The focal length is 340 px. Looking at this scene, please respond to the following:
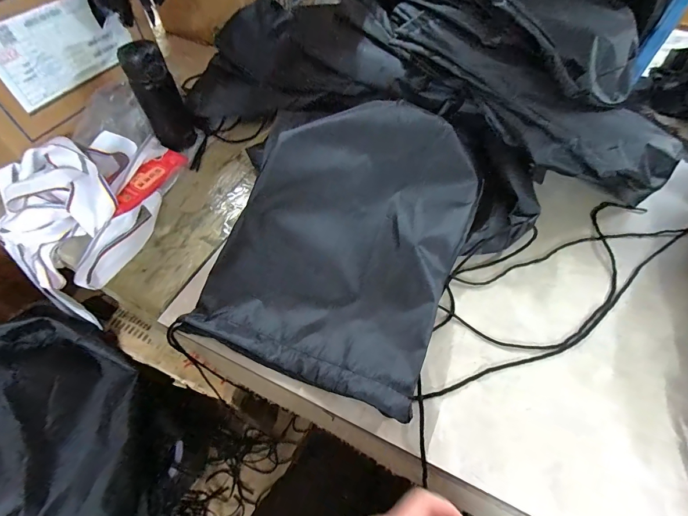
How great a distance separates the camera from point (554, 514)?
31.2 centimetres

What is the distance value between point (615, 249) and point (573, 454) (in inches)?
11.11

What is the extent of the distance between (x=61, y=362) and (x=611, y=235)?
36.61 inches

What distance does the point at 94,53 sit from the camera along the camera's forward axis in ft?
1.731

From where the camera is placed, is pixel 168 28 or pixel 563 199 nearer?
pixel 563 199

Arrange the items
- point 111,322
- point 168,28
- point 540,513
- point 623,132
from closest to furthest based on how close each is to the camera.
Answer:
point 540,513 → point 623,132 → point 111,322 → point 168,28

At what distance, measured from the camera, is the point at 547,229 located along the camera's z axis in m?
0.482

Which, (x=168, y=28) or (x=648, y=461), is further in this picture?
(x=168, y=28)

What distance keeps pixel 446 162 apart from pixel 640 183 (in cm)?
23.8

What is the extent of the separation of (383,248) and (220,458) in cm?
81.0

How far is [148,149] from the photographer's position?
1.880 feet

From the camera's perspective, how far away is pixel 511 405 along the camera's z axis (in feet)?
1.163

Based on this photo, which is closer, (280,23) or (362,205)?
(362,205)

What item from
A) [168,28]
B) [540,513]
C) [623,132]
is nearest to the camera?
[540,513]

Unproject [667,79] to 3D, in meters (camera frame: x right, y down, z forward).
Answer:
(0.610, -0.336, 0.648)

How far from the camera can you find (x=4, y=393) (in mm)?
578

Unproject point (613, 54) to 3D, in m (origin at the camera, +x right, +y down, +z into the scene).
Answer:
(0.324, -0.245, 0.414)

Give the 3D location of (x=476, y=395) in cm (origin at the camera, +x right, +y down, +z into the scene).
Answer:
(13.9, 14.4, 36.1)

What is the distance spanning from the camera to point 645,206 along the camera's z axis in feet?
1.697

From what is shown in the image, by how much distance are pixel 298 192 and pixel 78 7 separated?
1.371ft

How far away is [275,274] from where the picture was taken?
0.425 m

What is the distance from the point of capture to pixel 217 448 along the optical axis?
904 mm

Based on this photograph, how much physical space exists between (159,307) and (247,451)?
0.678 meters
